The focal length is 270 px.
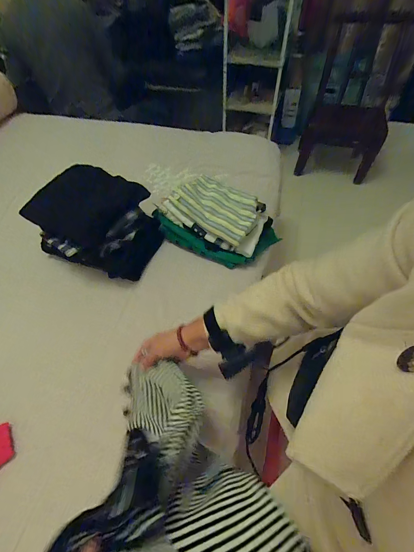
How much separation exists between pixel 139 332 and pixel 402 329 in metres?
0.557

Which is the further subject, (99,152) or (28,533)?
(99,152)

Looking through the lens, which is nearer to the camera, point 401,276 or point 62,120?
point 401,276

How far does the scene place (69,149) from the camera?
118.1cm

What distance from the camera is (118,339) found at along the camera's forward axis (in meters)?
0.654

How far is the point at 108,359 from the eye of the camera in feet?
2.092

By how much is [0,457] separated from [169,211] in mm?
631

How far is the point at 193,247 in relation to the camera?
2.376ft

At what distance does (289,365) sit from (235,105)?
1803 mm

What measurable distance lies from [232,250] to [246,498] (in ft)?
1.678

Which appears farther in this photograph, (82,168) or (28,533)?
(82,168)

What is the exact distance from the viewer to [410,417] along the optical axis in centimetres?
16.4

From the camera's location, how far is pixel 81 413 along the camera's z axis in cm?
58.1

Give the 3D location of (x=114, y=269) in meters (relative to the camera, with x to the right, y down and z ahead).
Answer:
(-0.239, -0.016, 0.681)

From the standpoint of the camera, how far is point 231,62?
4.747ft

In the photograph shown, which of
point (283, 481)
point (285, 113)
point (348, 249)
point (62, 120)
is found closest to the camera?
point (348, 249)

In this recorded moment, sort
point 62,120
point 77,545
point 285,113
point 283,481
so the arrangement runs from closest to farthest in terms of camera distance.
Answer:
1. point 77,545
2. point 283,481
3. point 62,120
4. point 285,113

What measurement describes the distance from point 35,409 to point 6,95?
47.08 inches

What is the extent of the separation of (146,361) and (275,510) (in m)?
0.297

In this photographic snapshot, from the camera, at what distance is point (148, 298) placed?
67.8cm

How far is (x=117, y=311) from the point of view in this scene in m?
0.673

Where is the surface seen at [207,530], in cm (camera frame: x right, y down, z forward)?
(0.0, 25.5, 26.5)

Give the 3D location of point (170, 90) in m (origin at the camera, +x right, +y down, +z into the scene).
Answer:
(-0.239, -1.206, 1.721)
